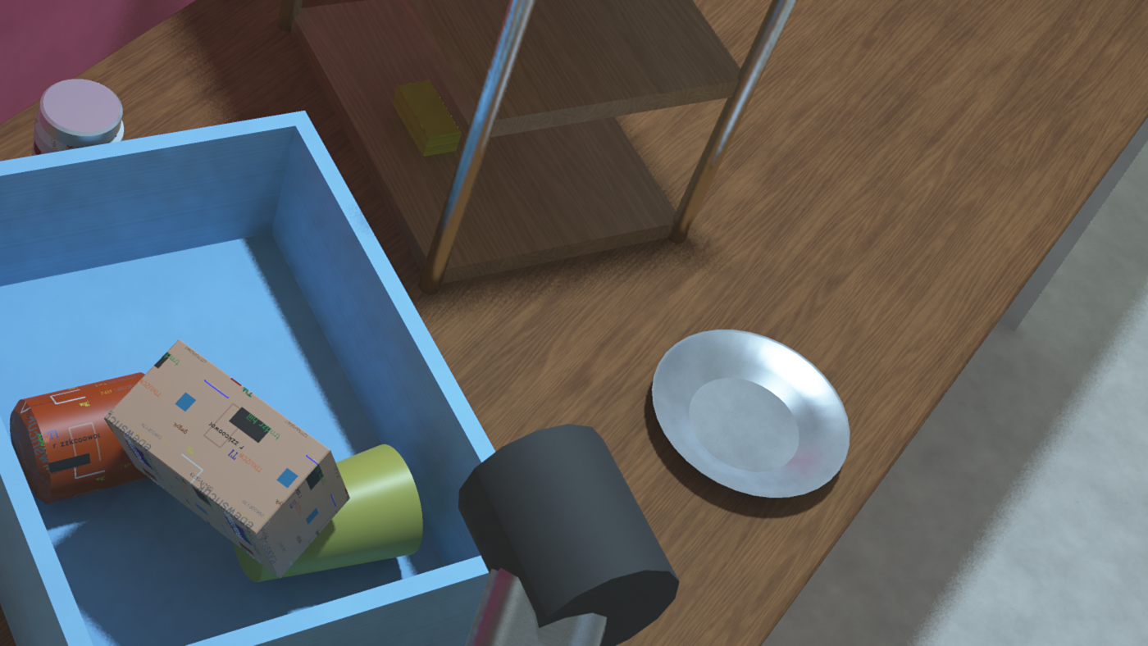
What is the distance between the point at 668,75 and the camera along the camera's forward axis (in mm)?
1431

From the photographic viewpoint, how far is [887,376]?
5.079 ft

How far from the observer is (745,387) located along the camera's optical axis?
4.898 feet

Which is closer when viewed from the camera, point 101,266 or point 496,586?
point 496,586

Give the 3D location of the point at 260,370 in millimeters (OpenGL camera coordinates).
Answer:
(-227, -34, -1377)

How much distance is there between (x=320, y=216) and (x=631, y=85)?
0.819ft

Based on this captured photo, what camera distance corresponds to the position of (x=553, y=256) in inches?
60.01

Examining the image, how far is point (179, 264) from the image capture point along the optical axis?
55.88 inches

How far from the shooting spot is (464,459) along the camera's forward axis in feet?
4.104

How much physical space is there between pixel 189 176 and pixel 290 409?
18.2cm

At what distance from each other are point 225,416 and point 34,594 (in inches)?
6.00

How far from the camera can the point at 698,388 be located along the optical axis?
147.8 cm

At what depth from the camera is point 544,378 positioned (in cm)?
144.8

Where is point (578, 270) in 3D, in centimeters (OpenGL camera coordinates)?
(0.4, 4.2, -153.0)

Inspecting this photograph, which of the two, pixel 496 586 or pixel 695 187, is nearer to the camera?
pixel 496 586

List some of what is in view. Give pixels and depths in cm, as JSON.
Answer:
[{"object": "block", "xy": [426, 118], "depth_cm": 153.6}]

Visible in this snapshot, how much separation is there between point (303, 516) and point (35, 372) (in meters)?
0.270

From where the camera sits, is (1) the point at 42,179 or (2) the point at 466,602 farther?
(1) the point at 42,179
